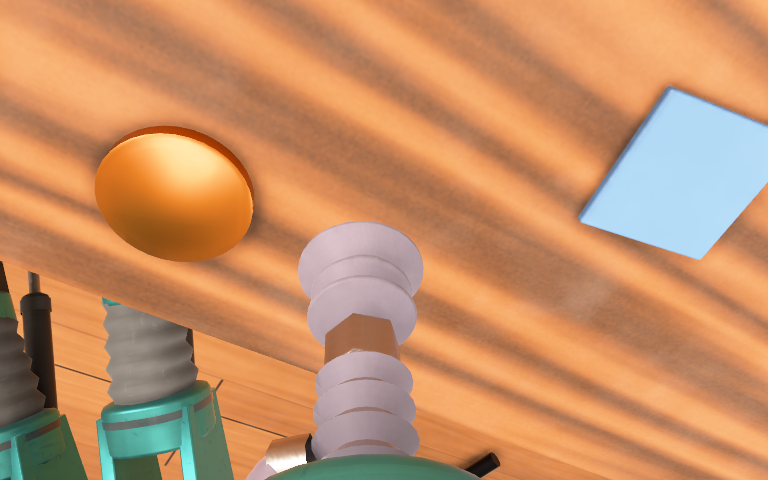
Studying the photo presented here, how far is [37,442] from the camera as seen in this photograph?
669 mm

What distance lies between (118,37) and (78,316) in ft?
4.10

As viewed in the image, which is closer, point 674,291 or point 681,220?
point 681,220

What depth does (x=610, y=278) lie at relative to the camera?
31.7 centimetres

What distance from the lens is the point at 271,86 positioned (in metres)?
0.25

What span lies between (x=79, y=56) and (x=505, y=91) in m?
0.17

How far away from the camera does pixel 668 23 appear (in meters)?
0.24

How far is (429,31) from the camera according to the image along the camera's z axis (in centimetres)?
23.7

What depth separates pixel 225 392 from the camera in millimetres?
1498

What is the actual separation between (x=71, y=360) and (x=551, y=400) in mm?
1322

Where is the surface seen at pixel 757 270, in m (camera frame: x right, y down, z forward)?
(0.190, 0.016, 0.318)

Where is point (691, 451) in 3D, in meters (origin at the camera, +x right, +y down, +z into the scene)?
(0.203, 0.140, 0.412)

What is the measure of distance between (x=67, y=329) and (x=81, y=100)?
1265mm

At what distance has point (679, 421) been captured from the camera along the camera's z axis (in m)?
0.39

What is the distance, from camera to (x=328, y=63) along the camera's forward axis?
0.795ft

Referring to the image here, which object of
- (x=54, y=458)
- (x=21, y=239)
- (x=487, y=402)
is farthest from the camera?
(x=54, y=458)

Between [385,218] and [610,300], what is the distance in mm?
130

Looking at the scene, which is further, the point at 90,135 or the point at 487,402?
the point at 487,402

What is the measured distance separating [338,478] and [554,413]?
13.46 inches

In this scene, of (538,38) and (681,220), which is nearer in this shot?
(538,38)

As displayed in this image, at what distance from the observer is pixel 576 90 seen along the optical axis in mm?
254

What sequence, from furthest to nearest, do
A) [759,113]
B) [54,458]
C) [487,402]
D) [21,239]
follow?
1. [54,458]
2. [487,402]
3. [21,239]
4. [759,113]

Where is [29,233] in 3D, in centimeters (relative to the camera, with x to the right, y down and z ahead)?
(-16.1, -0.3, 28.3)
